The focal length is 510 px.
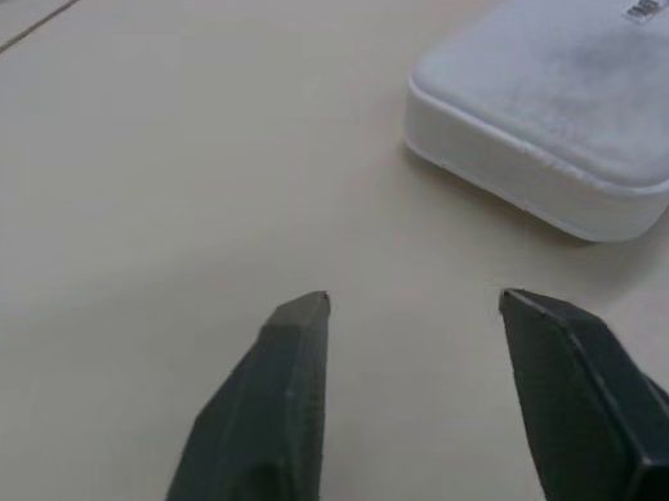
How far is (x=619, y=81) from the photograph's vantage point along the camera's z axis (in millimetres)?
144

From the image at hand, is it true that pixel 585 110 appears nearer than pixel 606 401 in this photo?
No

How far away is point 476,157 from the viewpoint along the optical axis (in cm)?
14.9

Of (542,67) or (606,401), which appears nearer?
(606,401)

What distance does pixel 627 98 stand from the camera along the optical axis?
0.140 metres

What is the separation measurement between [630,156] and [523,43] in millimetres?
54

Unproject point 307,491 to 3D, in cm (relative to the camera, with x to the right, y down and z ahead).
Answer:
(-0.3, 3.1, 6.4)

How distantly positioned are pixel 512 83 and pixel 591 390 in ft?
0.363

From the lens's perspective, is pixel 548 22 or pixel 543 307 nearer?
pixel 543 307

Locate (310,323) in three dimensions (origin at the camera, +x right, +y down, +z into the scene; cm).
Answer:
(-0.4, 1.1, 7.7)

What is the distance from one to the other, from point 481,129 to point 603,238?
4.6 cm

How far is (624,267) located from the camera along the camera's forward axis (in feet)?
0.469

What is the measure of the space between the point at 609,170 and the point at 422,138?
0.056 m

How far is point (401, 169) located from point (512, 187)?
3.9 cm

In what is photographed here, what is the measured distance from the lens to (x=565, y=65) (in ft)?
0.491

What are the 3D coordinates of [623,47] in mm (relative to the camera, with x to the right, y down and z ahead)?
(89, -63, 153)

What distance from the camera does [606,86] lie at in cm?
14.3

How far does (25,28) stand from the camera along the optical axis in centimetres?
25.0

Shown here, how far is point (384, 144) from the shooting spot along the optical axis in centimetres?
17.8

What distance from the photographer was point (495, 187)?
151 millimetres

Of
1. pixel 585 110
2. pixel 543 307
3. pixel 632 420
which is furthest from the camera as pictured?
pixel 585 110

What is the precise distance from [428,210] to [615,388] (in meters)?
0.103

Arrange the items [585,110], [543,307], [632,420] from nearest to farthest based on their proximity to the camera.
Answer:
1. [632,420]
2. [543,307]
3. [585,110]
